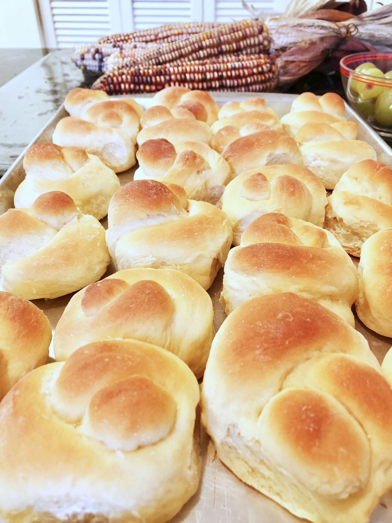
[INFO] grip width for the indian corn cob near (x=174, y=44) (cm): 4
[INFO] the indian corn cob near (x=174, y=44) major axis length (cm): 21
